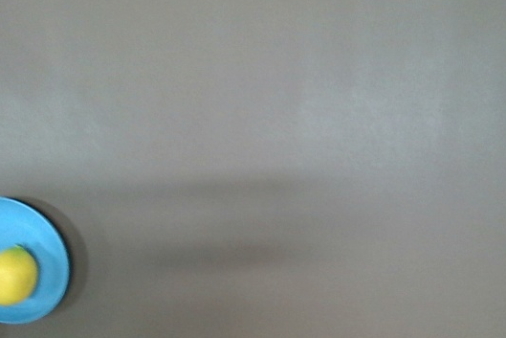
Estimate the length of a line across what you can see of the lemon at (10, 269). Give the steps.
Actual size ≈ 8.2 cm
Edges: (10, 248), (10, 304)
Size in the image = 304 - 248 = 56 px
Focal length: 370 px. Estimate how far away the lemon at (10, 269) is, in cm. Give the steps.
Distance from the camera = focal length · actual size / size in the image = 370 · 8.2 / 56 = 54.2 cm
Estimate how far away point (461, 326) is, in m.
0.555
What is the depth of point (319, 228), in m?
0.541
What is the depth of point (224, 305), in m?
0.572
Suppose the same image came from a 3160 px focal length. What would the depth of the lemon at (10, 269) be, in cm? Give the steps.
Distance from the camera = focal length · actual size / size in the image = 3160 · 8.2 / 56 = 462.7 cm
